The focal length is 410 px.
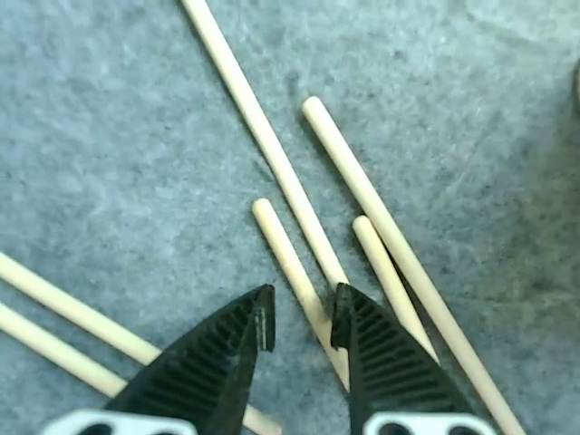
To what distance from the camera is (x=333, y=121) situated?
116 millimetres

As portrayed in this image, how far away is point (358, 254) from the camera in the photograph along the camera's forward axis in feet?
0.41

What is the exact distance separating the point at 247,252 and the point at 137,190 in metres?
0.04

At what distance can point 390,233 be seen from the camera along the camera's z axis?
12.0 cm

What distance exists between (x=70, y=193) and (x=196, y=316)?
0.05 m

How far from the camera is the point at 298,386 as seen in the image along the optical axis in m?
0.13

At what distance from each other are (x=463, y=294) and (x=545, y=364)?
3.8 centimetres

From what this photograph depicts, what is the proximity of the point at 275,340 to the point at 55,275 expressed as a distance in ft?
0.22

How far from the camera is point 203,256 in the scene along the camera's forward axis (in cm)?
12.2

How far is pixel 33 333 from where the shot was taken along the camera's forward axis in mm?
119

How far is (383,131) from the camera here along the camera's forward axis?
0.12 m

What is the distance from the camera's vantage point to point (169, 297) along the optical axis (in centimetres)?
12.3

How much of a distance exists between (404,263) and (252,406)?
2.61 inches

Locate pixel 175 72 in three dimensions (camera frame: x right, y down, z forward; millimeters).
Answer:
(-34, -40, 113)

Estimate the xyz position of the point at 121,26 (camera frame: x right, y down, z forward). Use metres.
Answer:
(-0.048, -0.051, 0.110)

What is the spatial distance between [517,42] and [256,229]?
0.09m

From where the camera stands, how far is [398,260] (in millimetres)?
122

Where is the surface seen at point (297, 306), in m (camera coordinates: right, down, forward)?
(-0.001, 0.028, 0.126)
